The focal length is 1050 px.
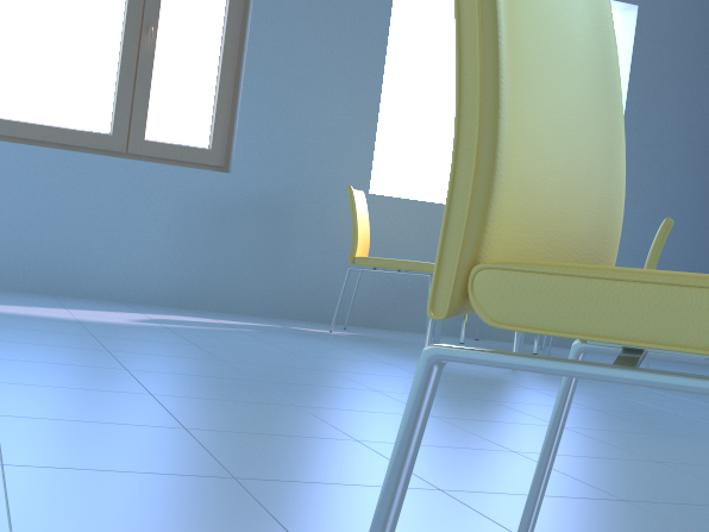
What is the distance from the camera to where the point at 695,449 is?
2.65 meters

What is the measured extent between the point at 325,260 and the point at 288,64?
1.03 m

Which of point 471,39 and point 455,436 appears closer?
point 471,39

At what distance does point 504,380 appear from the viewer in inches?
148

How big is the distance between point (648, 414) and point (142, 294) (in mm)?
2782

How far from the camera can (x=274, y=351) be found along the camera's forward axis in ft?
12.2

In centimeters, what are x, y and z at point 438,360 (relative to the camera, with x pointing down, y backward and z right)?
(6, -67, 5)

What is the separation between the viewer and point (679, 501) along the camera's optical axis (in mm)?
1940

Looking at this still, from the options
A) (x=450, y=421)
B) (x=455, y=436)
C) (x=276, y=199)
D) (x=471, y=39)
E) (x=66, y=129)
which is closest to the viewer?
(x=471, y=39)

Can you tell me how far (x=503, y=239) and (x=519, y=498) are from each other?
1.14 meters

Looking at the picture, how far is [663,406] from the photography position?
11.7ft

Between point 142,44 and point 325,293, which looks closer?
point 142,44

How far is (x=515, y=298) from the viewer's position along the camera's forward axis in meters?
0.65

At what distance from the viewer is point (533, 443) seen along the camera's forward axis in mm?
2394

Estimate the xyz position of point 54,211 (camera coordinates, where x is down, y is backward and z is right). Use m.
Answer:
(-0.27, -5.06, -1.47)

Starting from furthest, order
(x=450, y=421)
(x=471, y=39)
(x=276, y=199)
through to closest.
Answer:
1. (x=276, y=199)
2. (x=450, y=421)
3. (x=471, y=39)

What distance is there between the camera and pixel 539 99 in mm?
787

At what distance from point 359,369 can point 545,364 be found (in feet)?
9.39

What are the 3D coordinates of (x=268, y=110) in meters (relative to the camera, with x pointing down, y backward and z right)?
(-0.80, -5.41, -0.44)

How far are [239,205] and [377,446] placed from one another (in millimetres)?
3428

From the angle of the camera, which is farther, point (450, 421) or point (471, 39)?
point (450, 421)

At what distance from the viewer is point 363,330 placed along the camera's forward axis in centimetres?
542

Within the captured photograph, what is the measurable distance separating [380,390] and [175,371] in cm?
58
